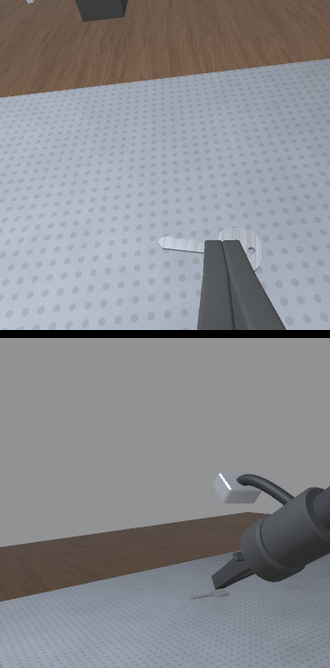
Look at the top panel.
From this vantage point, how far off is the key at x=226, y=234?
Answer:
I'd estimate 6.0 in.
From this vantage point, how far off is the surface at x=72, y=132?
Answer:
I'd estimate 9.5 in.
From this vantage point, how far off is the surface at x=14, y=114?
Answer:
I'd estimate 10.8 in.
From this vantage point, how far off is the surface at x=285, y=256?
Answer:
I'd estimate 5.5 in.
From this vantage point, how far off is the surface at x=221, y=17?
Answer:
I'd estimate 74.0 in.
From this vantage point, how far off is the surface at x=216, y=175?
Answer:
I'd estimate 7.3 in.
